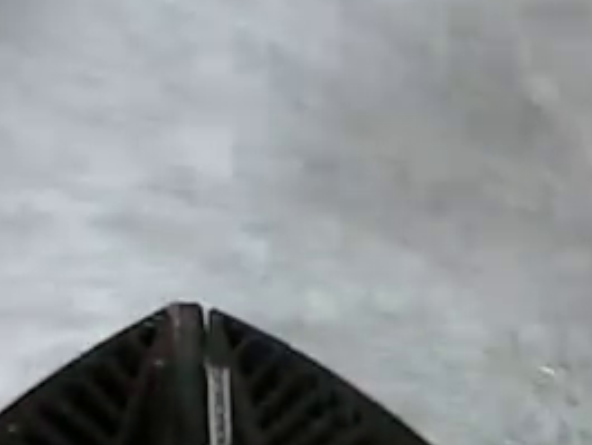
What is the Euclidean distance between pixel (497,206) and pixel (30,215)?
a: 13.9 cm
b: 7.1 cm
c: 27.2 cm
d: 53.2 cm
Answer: b
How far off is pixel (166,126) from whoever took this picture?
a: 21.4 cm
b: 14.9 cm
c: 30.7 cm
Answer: b
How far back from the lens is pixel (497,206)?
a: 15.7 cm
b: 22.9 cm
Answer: a
